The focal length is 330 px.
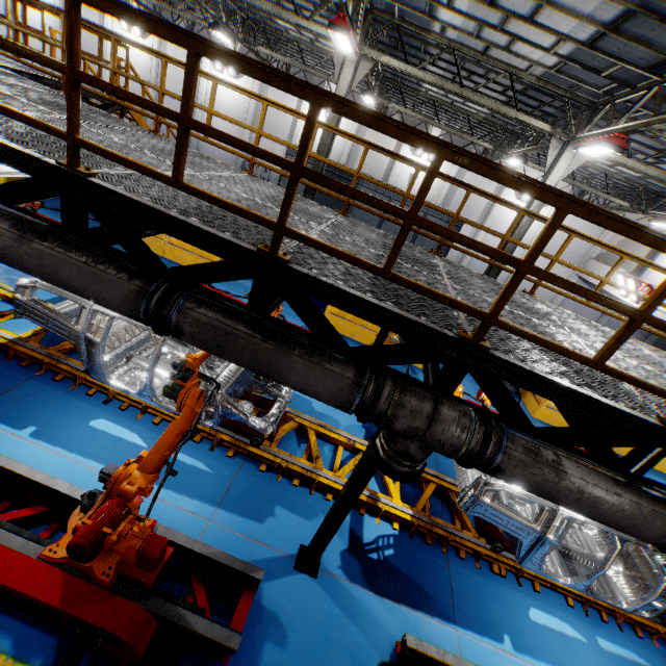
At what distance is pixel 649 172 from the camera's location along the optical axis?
10570 mm

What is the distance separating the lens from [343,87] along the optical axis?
11039 mm

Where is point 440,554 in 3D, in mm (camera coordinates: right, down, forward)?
(1903, 3907, 5883)

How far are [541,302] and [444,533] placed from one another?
463 centimetres

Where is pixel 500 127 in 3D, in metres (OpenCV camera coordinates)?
(8.48, -10.43, 16.91)

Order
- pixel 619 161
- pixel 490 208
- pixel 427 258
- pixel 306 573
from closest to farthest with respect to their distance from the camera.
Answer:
pixel 306 573 < pixel 427 258 < pixel 619 161 < pixel 490 208

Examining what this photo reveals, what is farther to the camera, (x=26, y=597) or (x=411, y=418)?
(x=26, y=597)

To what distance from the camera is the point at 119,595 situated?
3.64 m

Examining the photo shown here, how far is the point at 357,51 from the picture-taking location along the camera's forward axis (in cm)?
980

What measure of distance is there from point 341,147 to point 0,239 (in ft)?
86.8

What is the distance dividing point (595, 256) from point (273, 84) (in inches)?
1204

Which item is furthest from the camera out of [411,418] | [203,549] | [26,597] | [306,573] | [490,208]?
[490,208]

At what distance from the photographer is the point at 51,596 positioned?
329cm

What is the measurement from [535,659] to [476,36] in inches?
542

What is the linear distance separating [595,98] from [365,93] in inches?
358

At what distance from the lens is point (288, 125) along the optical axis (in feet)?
83.6

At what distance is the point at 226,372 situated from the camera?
5.88 metres

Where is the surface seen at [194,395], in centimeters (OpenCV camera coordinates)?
(-170, 77, 408)

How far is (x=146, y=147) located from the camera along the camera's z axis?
5.17m

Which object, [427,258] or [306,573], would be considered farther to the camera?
[427,258]

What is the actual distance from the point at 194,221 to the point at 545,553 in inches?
276

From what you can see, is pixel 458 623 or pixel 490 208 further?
pixel 490 208

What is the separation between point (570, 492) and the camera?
9.25ft
